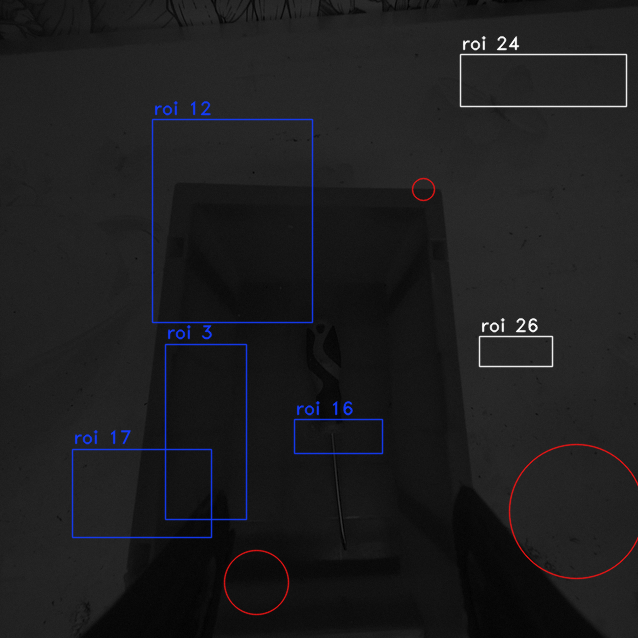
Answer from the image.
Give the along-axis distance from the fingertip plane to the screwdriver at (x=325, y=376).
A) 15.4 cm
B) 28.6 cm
A
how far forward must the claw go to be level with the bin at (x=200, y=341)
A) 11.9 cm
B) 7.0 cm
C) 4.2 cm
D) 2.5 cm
A
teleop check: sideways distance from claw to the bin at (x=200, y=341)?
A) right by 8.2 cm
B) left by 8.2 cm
B
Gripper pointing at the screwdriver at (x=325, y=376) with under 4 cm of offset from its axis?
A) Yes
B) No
B
